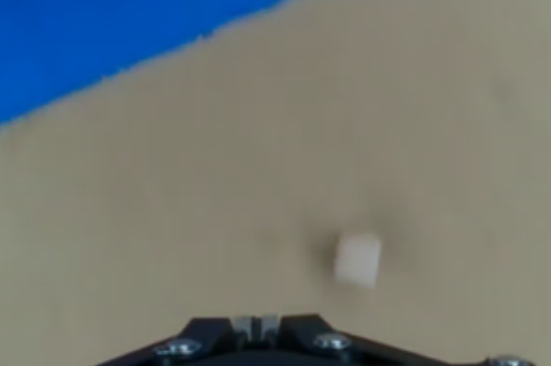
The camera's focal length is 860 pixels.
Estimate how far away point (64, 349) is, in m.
0.44
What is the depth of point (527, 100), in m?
0.43
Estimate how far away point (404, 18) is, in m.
0.43
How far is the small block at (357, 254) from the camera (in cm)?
43.9
